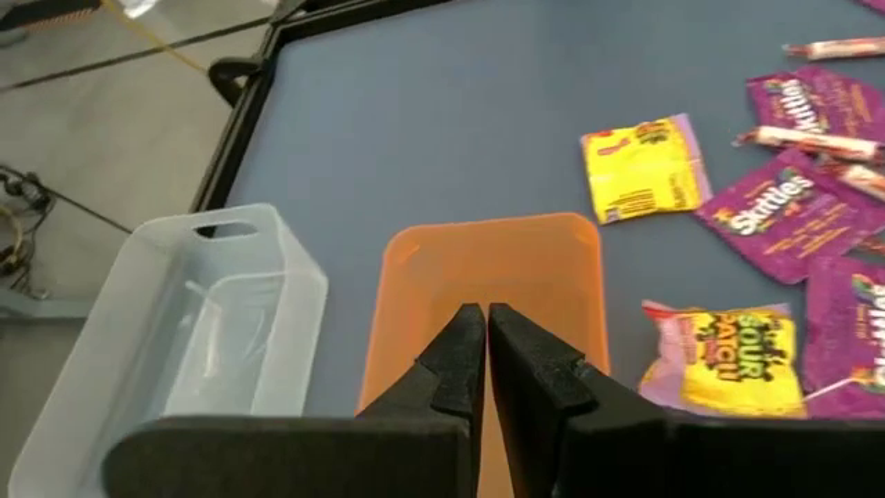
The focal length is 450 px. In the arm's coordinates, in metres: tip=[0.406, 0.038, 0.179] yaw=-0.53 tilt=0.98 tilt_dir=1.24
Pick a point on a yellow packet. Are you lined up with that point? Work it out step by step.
Yellow packet: at (646, 174)
Spot straight below the gripper: (556, 461)
Offset right in the picture ~ 0.089 m
Offset up in the picture ~ 0.178 m
Picture right, in the arm's axes = (cos(yaw), sin(yaw)) = (cos(-0.53), sin(-0.53)) = (0.863, -0.506)
Picture up, in the arm's axes = (-sin(yaw), cos(yaw)) = (0.506, 0.863)
Move = offset right * picture right + offset up * picture up = 0.089 * (0.863, -0.506) + 0.178 * (0.506, 0.863) = (0.167, 0.109) m
Target = tip + move = (0.406, 0.038) + (0.167, 0.109) = (0.573, 0.147) m
Distance to move = sqrt(0.167**2 + 0.109**2) = 0.199 m
Lined up (within 0.02 m)? 0.199 >= 0.02, so no
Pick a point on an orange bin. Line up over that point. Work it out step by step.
Orange bin: at (523, 262)
Spot straight below the gripper: (556, 461)
Offset right in the picture ~ -0.003 m
Offset up in the picture ~ 0.113 m
Picture right, in the arm's axes = (cos(yaw), sin(yaw)) = (cos(-0.53), sin(-0.53)) = (0.863, -0.506)
Picture up, in the arm's axes = (-sin(yaw), cos(yaw)) = (0.506, 0.863)
Move = offset right * picture right + offset up * picture up = -0.003 * (0.863, -0.506) + 0.113 * (0.506, 0.863) = (0.055, 0.099) m
Target = tip + move = (0.406, 0.038) + (0.055, 0.099) = (0.461, 0.137) m
Distance to move = sqrt(0.055**2 + 0.099**2) = 0.113 m
Lined up to begin with (within 0.02 m)? 0.113 >= 0.02, so no
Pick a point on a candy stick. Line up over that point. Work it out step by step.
Candy stick: at (859, 47)
Spot straight below the gripper: (556, 461)
Offset right in the picture ~ 0.251 m
Offset up in the picture ~ 0.256 m
Picture right, in the arm's axes = (cos(yaw), sin(yaw)) = (cos(-0.53), sin(-0.53)) = (0.863, -0.506)
Picture up, in the arm's axes = (-sin(yaw), cos(yaw)) = (0.506, 0.863)
Move = offset right * picture right + offset up * picture up = 0.251 * (0.863, -0.506) + 0.256 * (0.506, 0.863) = (0.346, 0.094) m
Target = tip + move = (0.406, 0.038) + (0.346, 0.094) = (0.752, 0.132) m
Distance to move = sqrt(0.346**2 + 0.094**2) = 0.359 m
Lined up to begin with (within 0.02 m)? 0.359 >= 0.02, so no
